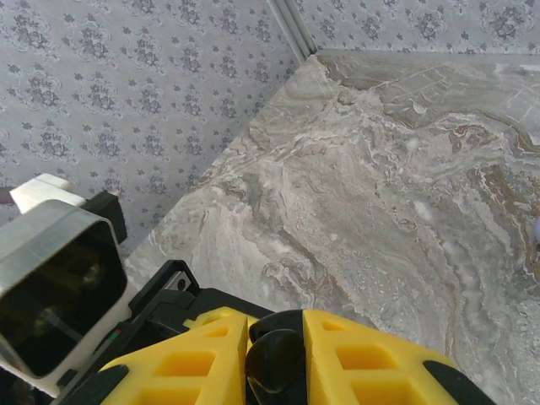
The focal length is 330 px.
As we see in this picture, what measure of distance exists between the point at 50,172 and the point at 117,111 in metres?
0.160

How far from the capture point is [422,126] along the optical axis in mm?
467

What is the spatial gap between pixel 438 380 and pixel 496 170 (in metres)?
0.400

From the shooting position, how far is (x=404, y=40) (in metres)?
0.587

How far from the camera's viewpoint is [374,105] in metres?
0.545

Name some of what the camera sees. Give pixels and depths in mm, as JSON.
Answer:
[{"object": "earbuds", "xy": [274, 371], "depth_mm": 86}]

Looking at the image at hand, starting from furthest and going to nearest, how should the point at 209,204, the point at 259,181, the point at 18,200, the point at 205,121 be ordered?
1. the point at 205,121
2. the point at 209,204
3. the point at 259,181
4. the point at 18,200

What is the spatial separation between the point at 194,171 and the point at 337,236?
42.3 centimetres

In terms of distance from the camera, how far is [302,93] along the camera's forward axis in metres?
0.677

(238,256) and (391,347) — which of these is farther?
(238,256)

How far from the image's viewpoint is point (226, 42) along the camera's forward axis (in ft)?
2.254

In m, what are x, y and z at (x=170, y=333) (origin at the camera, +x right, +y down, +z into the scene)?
(-0.043, 0.055, 0.139)

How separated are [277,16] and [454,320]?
2.272 ft

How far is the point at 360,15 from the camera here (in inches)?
24.15

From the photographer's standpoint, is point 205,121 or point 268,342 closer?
point 268,342

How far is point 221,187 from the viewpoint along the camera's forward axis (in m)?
0.634

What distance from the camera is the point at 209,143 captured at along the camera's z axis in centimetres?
74.6

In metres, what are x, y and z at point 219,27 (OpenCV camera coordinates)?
(-0.105, -0.358, 0.667)
